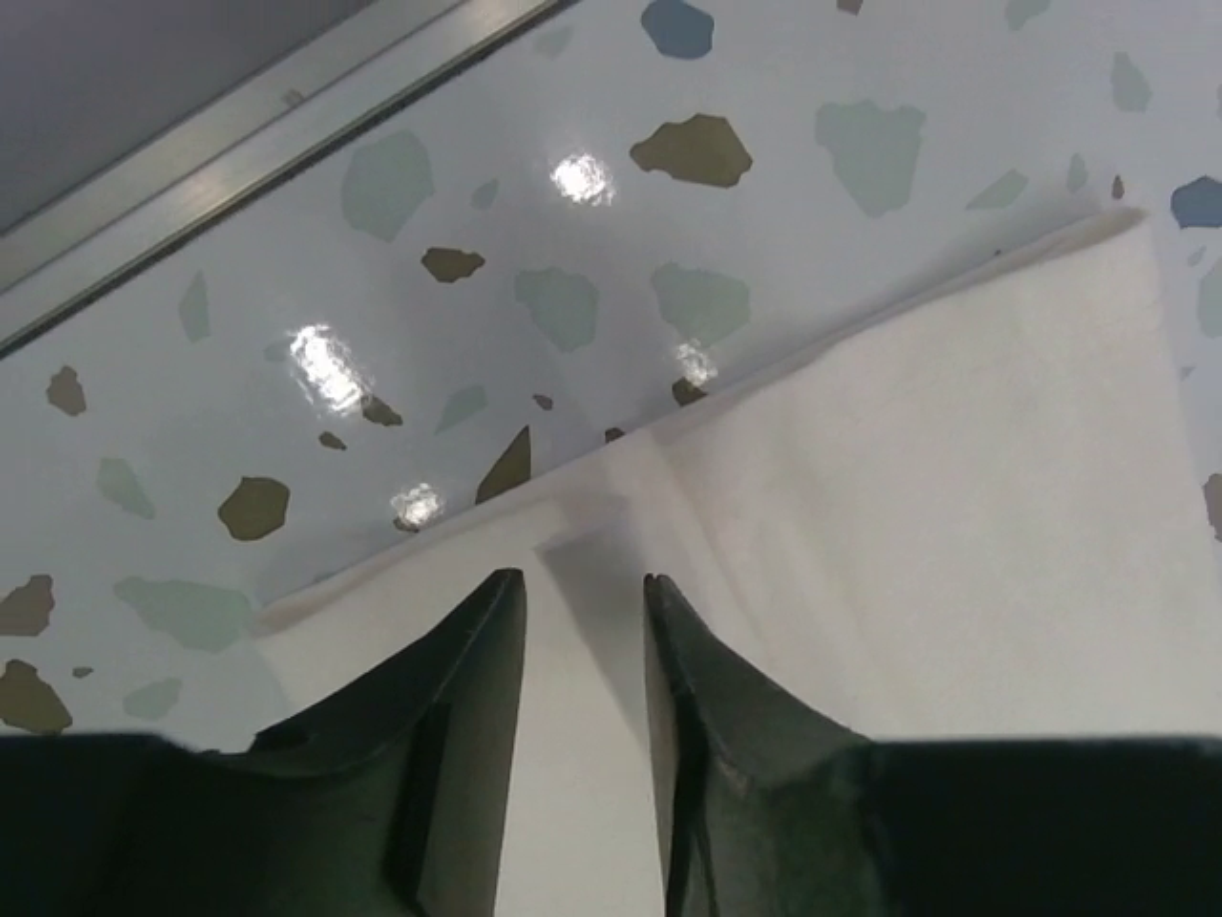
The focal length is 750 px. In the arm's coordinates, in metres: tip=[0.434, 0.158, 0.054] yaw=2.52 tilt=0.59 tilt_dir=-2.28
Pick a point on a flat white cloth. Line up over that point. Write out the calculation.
Flat white cloth: at (917, 497)
Spot straight below the gripper: (579, 520)
Gap right in the picture: about 0.088 m
Gap up in the picture: about 0.005 m
Picture right, in the arm's axes = (cos(yaw), sin(yaw)) = (cos(2.52), sin(2.52)) = (-0.813, 0.582)
Picture up, in the arm's axes = (-sin(yaw), cos(yaw)) = (-0.582, -0.813)
Move = gap right * picture right + gap up * picture up = 0.088 * (-0.813, 0.582) + 0.005 * (-0.582, -0.813) = (-0.074, 0.047) m
Goal = tip + move = (0.434, 0.158) + (-0.074, 0.047) = (0.360, 0.205) m
Distance to move = sqrt((-0.074)^2 + 0.047^2) = 0.088 m
Lined up before the move (within 0.02 m)? 0.088 >= 0.02, so no
